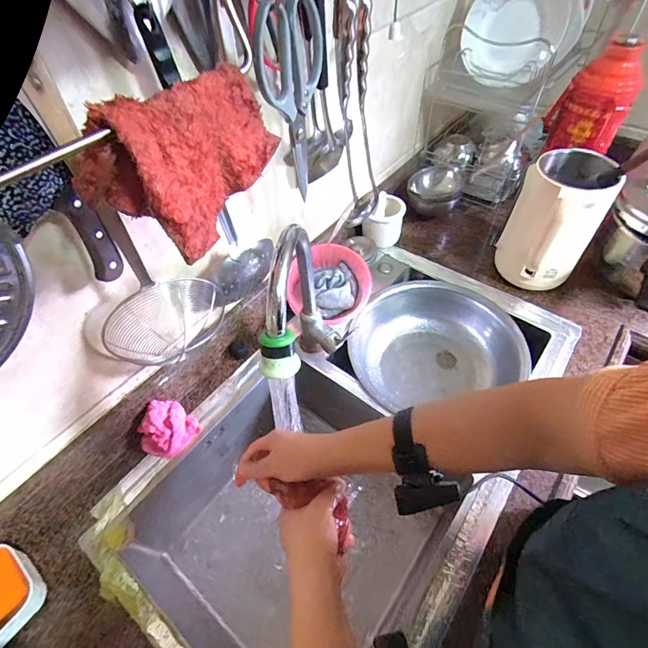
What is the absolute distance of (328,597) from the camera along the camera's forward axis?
0.35 metres

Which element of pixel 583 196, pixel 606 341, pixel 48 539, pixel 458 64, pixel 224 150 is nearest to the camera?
pixel 224 150

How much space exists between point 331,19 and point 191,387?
661 mm

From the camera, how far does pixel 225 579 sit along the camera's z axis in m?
0.72

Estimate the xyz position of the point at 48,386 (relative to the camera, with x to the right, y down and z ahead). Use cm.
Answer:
(-36.8, 8.4, 50.8)

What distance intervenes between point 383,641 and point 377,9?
98.0cm

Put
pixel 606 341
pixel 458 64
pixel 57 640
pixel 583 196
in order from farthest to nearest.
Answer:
pixel 458 64 > pixel 606 341 > pixel 583 196 > pixel 57 640

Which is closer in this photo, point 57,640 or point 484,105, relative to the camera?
point 57,640

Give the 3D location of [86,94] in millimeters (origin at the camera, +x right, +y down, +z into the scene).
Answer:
(-240, -232, 384)

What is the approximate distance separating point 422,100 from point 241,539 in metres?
1.17

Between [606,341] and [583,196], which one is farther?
[606,341]

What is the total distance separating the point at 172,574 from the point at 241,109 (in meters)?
0.77

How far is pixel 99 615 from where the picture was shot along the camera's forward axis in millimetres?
510

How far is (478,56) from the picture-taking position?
84.7cm

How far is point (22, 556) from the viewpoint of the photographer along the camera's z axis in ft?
1.76

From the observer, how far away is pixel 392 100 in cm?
94.3

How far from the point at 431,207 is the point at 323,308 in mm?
438

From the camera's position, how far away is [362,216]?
68.5 centimetres

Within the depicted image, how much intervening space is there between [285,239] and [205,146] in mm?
171

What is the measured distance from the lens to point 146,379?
640 mm

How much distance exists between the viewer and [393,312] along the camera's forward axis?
87.1 centimetres

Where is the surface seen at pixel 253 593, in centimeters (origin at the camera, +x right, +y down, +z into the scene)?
(-13.0, 50.1, 70.7)

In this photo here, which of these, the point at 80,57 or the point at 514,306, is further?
the point at 514,306
